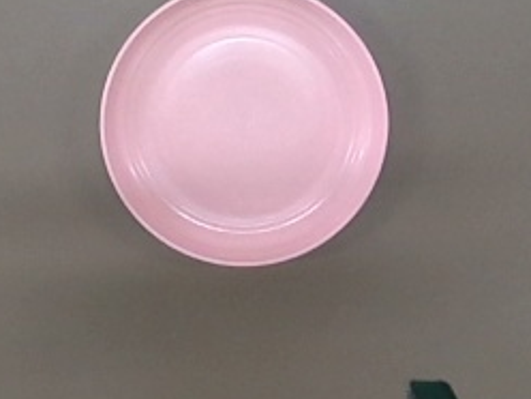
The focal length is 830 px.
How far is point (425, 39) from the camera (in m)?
0.587
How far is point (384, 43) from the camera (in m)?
0.588
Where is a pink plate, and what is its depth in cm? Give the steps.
Pixel: (245, 97)
Endpoints: (101, 123), (386, 123)
Apparent size = 386 - 101 = 285 px
True size ~ 19.6 cm
Depth = focal length * true size / apparent size = 830 * 19.6 / 285 = 57.1 cm
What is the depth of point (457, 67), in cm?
58.8
